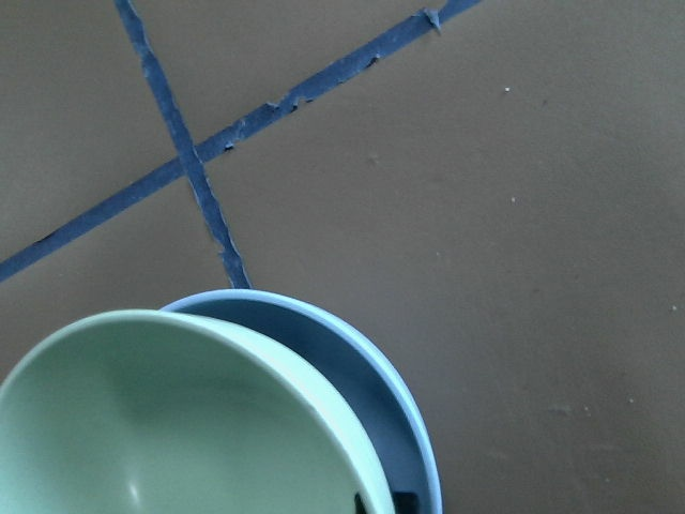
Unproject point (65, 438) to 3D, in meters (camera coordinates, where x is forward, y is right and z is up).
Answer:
(0.175, -0.098, -0.065)

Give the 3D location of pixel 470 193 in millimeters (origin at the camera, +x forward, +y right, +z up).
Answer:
(203, 52, 25)

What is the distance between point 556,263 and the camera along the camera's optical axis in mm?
194

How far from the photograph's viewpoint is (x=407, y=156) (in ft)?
0.689

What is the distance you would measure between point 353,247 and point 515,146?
78 mm

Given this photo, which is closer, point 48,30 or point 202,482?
point 202,482

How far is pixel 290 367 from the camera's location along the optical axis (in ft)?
0.568

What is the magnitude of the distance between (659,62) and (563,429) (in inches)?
5.67

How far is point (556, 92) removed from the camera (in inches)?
7.60

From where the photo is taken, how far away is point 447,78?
0.205 metres

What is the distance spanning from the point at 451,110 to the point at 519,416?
12.7 cm

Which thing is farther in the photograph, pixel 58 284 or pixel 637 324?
pixel 58 284

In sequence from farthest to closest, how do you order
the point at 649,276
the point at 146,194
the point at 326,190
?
1. the point at 146,194
2. the point at 326,190
3. the point at 649,276

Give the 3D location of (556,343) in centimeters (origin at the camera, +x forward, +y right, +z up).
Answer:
(19.5, 8.3, -3.5)

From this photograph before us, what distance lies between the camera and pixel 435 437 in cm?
20.8

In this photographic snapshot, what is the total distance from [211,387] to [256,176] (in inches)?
3.84

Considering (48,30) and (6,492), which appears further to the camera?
(48,30)

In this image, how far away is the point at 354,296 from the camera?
0.713 ft

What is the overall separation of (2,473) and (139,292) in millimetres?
103

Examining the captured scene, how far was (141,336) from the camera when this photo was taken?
0.558 feet

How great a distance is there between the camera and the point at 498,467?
0.201m

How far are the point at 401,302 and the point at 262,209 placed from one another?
0.252 ft

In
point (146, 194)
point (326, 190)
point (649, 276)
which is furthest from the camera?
point (146, 194)
